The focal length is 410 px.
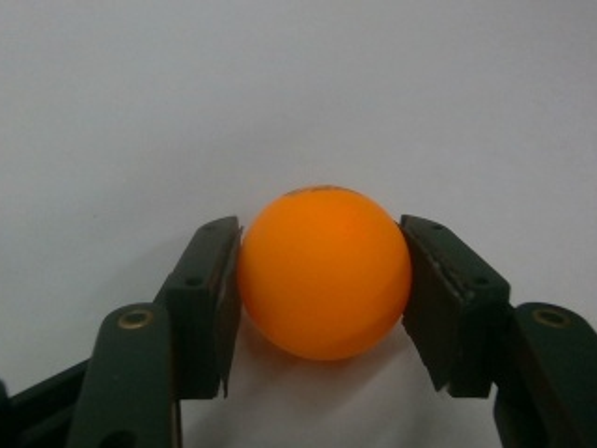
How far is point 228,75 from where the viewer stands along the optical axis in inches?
6.44

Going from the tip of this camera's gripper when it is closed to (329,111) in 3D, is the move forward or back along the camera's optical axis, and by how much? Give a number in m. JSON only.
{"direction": "forward", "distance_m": 0.044}

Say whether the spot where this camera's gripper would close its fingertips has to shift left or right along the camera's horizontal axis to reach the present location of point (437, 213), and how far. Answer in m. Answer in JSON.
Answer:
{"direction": "right", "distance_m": 0.041}

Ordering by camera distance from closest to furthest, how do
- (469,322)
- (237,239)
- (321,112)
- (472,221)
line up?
(469,322), (237,239), (472,221), (321,112)

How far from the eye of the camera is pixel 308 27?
18.9 centimetres

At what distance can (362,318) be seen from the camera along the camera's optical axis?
7.5cm

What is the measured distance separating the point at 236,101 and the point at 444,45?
10.5cm

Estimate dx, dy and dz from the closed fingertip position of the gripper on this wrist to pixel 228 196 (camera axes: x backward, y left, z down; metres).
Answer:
(-0.017, 0.027, -0.016)

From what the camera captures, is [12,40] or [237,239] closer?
[237,239]

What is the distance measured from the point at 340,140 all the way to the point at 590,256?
9.0cm

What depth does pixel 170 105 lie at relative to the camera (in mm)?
151

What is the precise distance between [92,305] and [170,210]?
36mm

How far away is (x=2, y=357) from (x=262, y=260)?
0.07 meters

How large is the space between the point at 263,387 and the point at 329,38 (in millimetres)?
153

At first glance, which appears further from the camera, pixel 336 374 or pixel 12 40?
pixel 12 40

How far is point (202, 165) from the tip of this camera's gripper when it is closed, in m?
0.05

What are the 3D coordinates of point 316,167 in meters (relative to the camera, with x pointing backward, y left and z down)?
(-0.142, -0.006, -0.020)

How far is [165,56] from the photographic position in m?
0.17

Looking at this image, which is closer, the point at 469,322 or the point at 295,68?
the point at 469,322

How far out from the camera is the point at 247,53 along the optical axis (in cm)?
17.3

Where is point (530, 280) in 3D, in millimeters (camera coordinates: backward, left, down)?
(-125, -70, 17)

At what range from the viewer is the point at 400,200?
0.14 m

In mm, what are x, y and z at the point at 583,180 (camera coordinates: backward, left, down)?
(-152, -104, -16)

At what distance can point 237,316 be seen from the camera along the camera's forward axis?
0.329ft

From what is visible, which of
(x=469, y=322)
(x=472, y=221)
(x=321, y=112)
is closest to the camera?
(x=469, y=322)

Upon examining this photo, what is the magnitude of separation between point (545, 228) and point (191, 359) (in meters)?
0.12

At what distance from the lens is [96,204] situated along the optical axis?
0.406 ft
